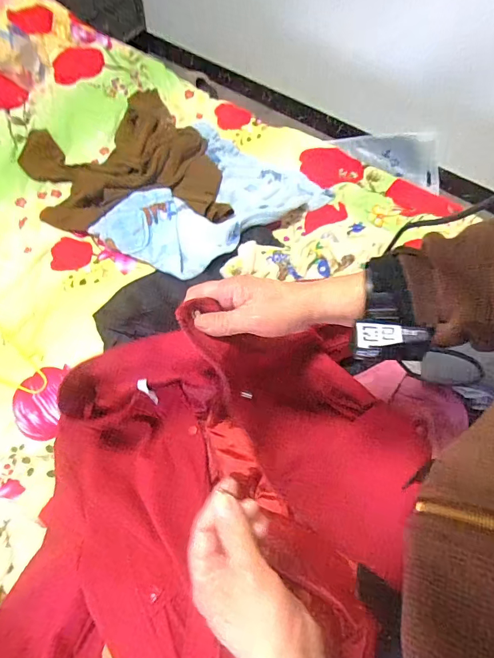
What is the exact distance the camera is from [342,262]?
85.3 cm

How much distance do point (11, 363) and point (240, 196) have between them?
61.6 cm

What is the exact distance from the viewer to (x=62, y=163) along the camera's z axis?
1.04 m

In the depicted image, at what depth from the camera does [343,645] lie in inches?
22.05

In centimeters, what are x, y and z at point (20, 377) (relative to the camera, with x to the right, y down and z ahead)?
(-44.1, 9.5, 79.9)

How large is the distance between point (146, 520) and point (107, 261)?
0.57 m

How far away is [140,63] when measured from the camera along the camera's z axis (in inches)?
45.98

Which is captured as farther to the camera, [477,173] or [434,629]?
[477,173]

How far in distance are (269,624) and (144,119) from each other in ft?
3.53

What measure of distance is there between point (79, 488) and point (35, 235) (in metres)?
0.60

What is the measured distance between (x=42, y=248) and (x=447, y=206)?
95.0cm

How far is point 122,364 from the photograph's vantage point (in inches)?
20.59

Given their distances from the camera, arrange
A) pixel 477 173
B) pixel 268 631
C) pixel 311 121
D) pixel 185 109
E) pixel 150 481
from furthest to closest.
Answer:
pixel 311 121
pixel 477 173
pixel 185 109
pixel 150 481
pixel 268 631

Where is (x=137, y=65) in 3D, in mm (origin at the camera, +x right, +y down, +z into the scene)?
(-311, -748, 1164)

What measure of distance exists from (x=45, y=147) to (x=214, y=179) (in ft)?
1.48

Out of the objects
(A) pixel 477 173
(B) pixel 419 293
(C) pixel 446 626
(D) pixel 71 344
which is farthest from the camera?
(A) pixel 477 173

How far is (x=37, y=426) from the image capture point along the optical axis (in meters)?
0.75

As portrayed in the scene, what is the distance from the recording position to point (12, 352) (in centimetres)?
81.9

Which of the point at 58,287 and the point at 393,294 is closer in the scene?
the point at 393,294

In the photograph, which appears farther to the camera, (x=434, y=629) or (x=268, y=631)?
(x=268, y=631)

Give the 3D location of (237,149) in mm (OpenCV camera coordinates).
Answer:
(-25, -467, 1067)

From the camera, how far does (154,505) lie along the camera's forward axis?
57.1 centimetres

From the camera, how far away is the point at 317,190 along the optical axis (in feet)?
3.31
